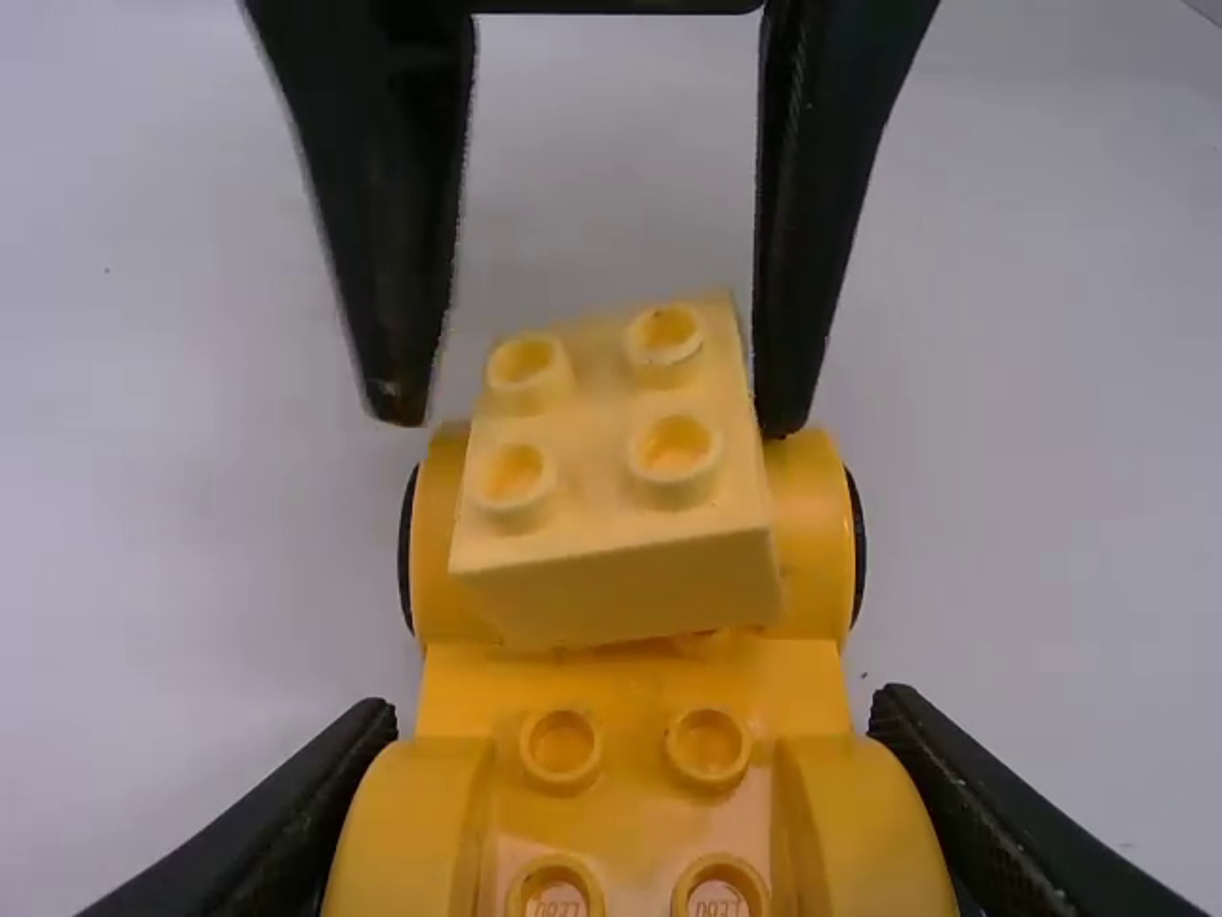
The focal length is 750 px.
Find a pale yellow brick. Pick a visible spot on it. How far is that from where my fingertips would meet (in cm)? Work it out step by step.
Where the fingertips would meet: at (631, 736), depth ≈ 9.5 cm
Pale yellow brick: at (640, 579), depth ≈ 7.7 cm
Forward = object depth − fingertip depth = 7.7 − 9.5 = -1.8 cm
Right of the fingertips ≈ 0.1 cm
Down from the fingertips ≈ -2.3 cm
Total distance = √(forward² + right² + down²) = √((-1.8)² + 0.1² + (-2.3)²) = 2.9 cm
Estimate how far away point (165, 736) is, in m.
0.10
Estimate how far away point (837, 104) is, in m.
0.08
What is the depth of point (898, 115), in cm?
23.4
